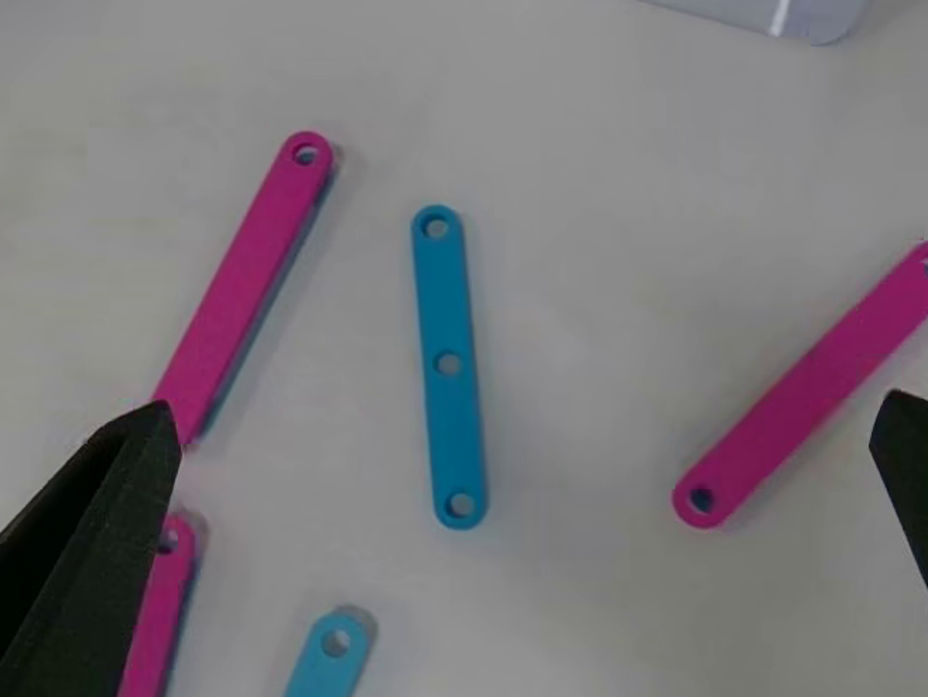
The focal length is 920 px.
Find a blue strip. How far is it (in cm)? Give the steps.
Location: (439, 255)
Edge pixels: (436, 205), (462, 529)
Apparent size = √((462 - 436)² + (529 - 205)²) = 325 px
True size ≈ 11.9 cm
Distance from the camera = focal length × true size / apparent size = 920 × 11.9 / 325 = 33.7 cm
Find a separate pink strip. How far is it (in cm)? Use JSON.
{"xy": [226, 318], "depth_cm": 32.9}
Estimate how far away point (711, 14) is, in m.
0.353
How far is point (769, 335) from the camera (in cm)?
32.5
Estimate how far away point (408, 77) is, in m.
0.359
